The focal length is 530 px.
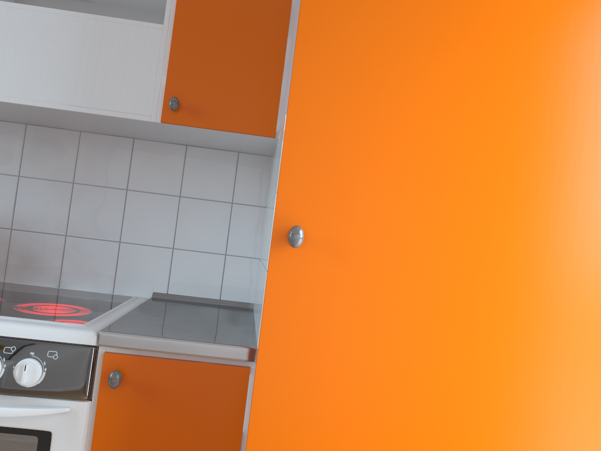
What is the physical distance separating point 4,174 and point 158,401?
1.10m

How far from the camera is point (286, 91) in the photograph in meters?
1.50

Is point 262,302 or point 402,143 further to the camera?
point 262,302

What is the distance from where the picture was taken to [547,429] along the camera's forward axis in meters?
0.97

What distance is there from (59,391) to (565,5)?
4.28 ft

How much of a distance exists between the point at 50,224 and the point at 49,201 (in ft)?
0.27

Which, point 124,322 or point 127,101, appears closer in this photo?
point 124,322

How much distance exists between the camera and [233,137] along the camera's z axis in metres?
1.63

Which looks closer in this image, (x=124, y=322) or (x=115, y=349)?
(x=115, y=349)

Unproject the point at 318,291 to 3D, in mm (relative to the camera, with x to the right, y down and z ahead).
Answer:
(34, 121, 972)

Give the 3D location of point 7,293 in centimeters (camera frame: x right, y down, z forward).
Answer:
(-87, 20, 154)

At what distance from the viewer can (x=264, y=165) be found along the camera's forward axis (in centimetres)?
190

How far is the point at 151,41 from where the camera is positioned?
1.52 metres

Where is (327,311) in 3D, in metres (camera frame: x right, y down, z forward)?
(0.05, 0.16, 0.97)

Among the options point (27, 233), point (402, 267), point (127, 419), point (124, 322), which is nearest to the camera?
point (402, 267)

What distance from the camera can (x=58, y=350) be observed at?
1170mm

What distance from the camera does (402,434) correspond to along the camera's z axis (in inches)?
38.1

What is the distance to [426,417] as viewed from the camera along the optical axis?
969 millimetres

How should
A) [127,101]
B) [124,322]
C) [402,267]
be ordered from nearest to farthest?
[402,267] < [124,322] < [127,101]

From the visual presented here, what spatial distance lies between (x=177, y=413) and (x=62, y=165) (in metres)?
1.06

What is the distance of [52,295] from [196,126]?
2.24ft

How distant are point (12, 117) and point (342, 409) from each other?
4.78ft

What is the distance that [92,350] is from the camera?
1.18 metres
